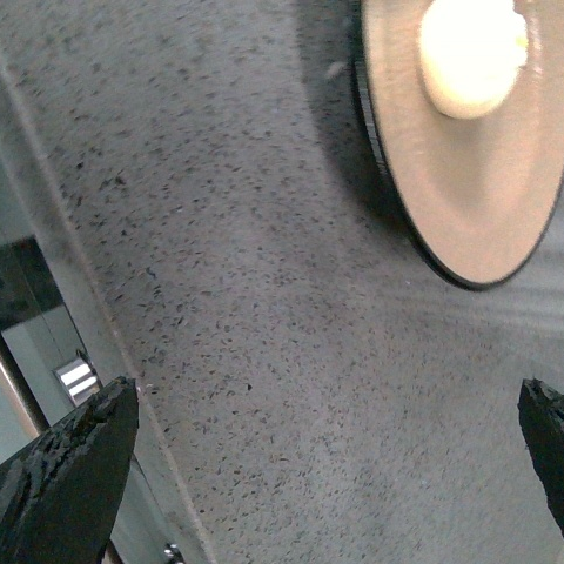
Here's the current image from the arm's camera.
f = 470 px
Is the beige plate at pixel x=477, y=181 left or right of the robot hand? right
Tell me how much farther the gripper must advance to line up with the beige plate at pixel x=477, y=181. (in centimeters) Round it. 18 centimetres
